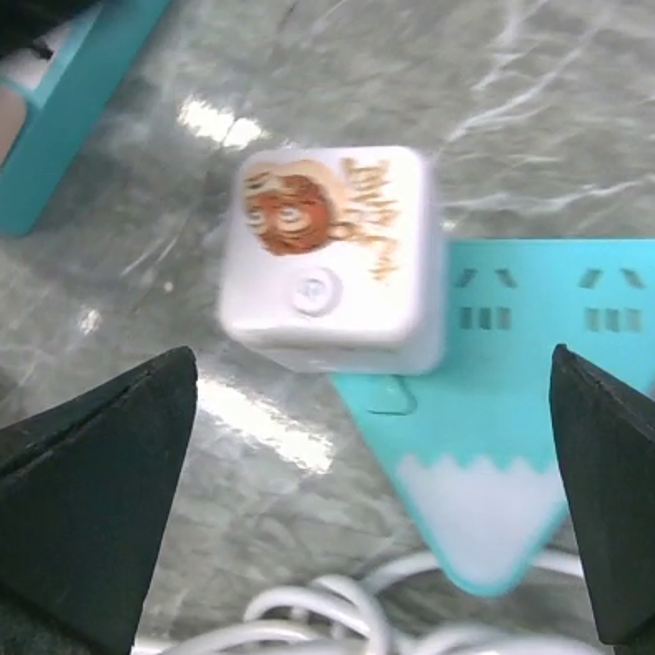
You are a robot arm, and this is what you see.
Relative to the hand, does the plug at (333, 271) fall on the left or right? Left.
From the wrist camera, does the triangular power strip at (458, 436) show up left or right of the gripper? Right.
